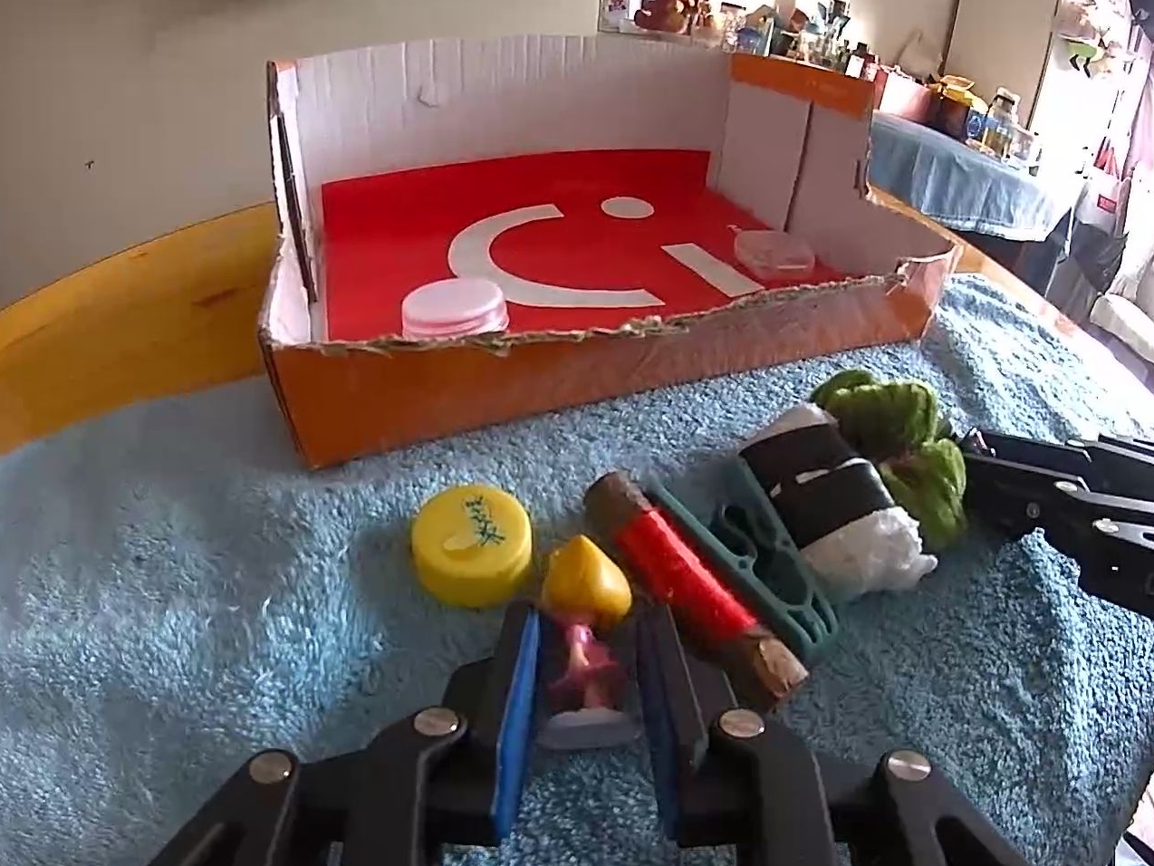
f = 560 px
**Any idea how far the blue towel near column 136, row 573 is from the orange cardboard box near column 591, row 384? Use a full sentence.**
The real-world distance between the blue towel and the orange cardboard box is approximately 15.2 centimetres.

**How wide do my fingers need to spread to hold the yellow cap? Use a full sentence.**
The true width of the yellow cap is 2.9 centimetres.

**What distance is there between the yellow cap near column 472, row 544 and the black-and-white roll near column 825, row 496? Use a full sentence.**
Going straight from the yellow cap to the black-and-white roll covers 9.0 centimetres.

**The black-and-white roll and the orange cardboard box: which is further from the camera? Use a full sentence.**
Out of the black-and-white roll and the orange cardboard box, the one further from the camera is the orange cardboard box.

